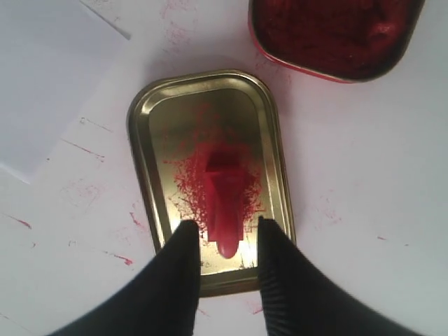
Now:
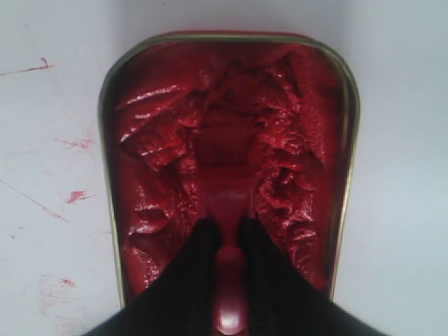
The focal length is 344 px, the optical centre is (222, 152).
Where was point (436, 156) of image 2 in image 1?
out of view
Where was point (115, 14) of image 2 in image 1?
out of view
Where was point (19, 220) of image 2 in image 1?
out of view
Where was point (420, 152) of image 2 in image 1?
out of view
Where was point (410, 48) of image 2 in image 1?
out of view
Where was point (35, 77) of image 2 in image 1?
out of view
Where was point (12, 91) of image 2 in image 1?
out of view
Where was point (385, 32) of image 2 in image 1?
out of view
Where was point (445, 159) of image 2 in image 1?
out of view
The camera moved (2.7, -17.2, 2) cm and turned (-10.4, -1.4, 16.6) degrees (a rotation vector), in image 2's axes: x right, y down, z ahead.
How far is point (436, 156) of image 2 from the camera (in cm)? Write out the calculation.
Match in image 1: out of view, so can't triangulate
Depth ≈ 15.8 cm
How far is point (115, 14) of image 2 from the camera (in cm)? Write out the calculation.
Match in image 1: out of view, so can't triangulate
Depth ≈ 13.4 cm
